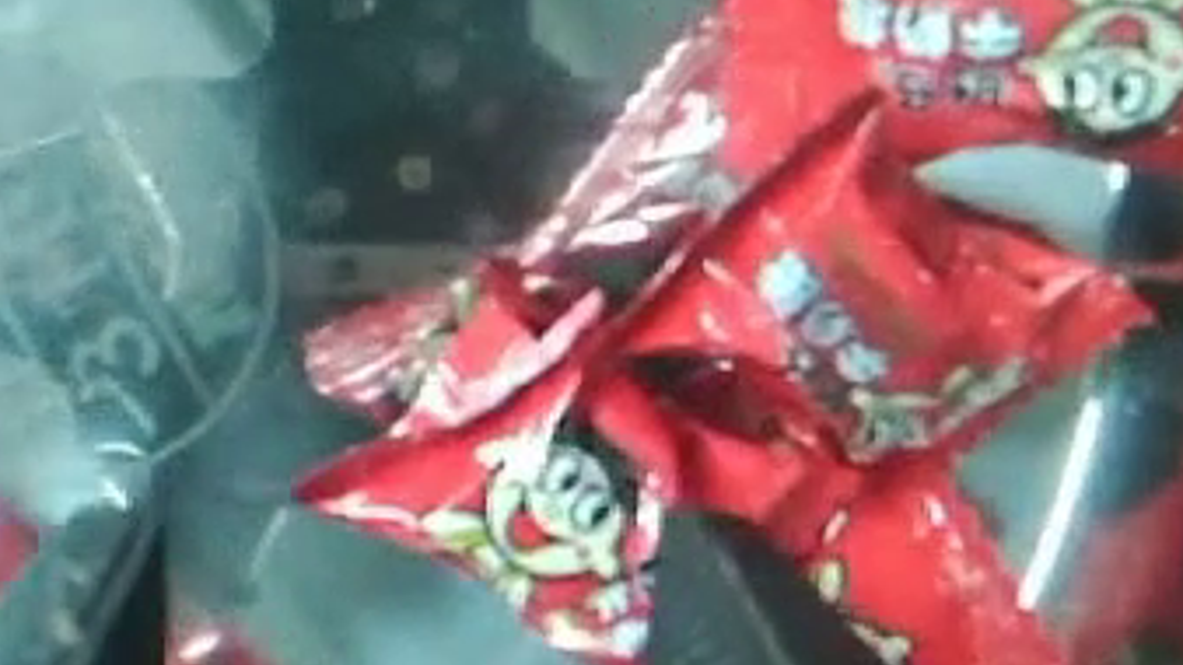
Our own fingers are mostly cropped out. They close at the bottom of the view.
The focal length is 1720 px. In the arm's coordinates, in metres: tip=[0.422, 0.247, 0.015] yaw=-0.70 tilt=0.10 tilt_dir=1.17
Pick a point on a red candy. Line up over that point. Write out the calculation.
Red candy: at (1086, 15)
Spot straight below the gripper: (424, 523)
Error right in the picture: about 0.045 m
Error up in the picture: about 0.042 m
Picture right, in the arm's axes = (cos(yaw), sin(yaw)) = (cos(-0.70), sin(-0.70)) = (0.765, -0.644)
Picture up, in the arm's axes = (-sin(yaw), cos(yaw)) = (0.644, 0.765)
Move = error right * picture right + error up * picture up = 0.045 * (0.765, -0.644) + 0.042 * (0.644, 0.765) = (0.061, 0.003) m
Goal = tip + move = (0.422, 0.247) + (0.061, 0.003) = (0.483, 0.250) m
Distance to move = sqrt(0.061^2 + 0.003^2) = 0.061 m
Already lined up (within 0.02 m)? 0.061 >= 0.02, so no
